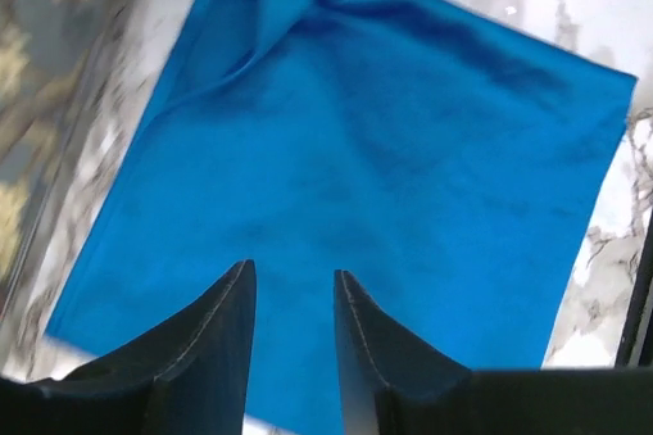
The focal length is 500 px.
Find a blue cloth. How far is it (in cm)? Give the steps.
Position in the image: (340, 119)
Edges: (261, 419), (444, 1)
Apparent span = √((444 − 261)² + (419 − 1)²) = 456 px
Physical span ≈ 24.3 cm
Distance = focal length × physical span ÷ apparent span = 500 × 24.3 ÷ 456 = 26.6 cm
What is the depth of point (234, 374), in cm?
11.0
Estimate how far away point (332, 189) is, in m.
0.266
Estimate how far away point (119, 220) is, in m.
0.258
